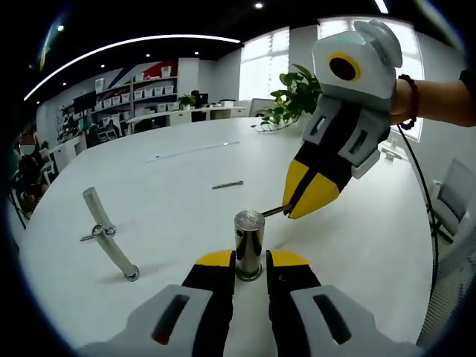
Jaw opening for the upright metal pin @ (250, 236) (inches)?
0.7 inches
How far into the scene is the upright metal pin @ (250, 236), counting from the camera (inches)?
3.6 inches
